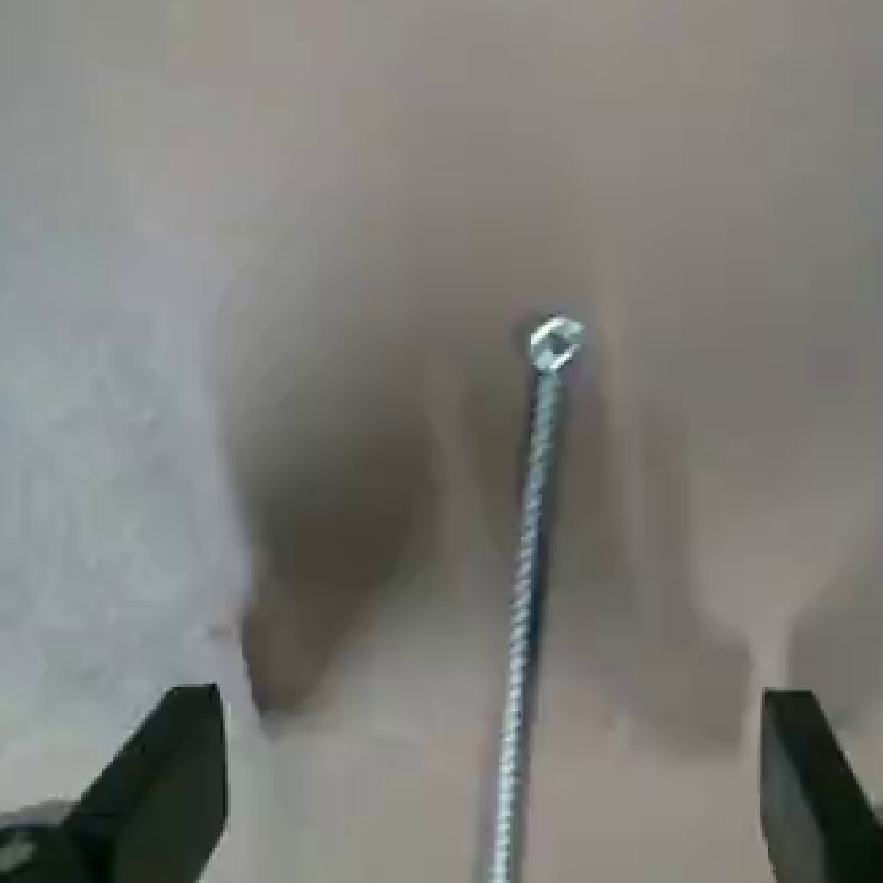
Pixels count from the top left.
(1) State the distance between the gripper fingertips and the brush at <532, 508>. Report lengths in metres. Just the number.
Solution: 0.033
